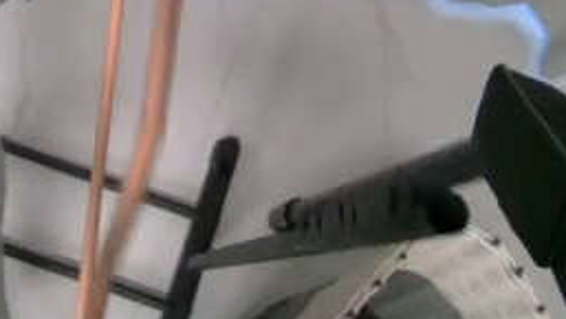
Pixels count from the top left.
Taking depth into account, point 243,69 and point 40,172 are 0.38m apart.
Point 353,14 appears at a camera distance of 1.32m.
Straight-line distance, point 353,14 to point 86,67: 0.50m.
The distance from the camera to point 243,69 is 1.22m.
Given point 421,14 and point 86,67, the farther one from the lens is point 421,14.
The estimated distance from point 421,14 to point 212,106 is 0.45m.
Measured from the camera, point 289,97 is 1.23m away.
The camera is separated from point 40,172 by 1.07m.
